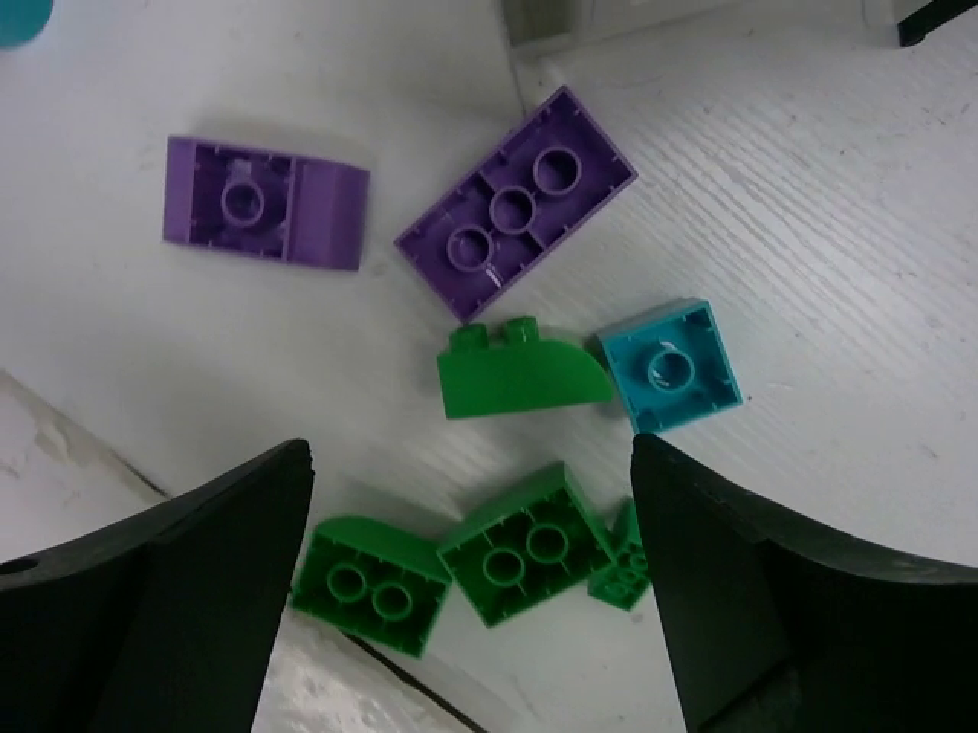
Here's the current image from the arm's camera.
**Question:** If the green lego at x=531, y=542 stays put and the sorted green brick at x=375, y=581 is nudged so they touch, which way is the sorted green brick at x=375, y=581 nudged, right or left, as the camera sees it? Format: JSON
**Answer:** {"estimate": "right"}

**Question:** Which direction, right or left, must x grow across the image so that the sorted green brick at x=375, y=581 gets a larger x than the green lego at x=531, y=542? Format: JSON
**Answer:** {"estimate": "left"}

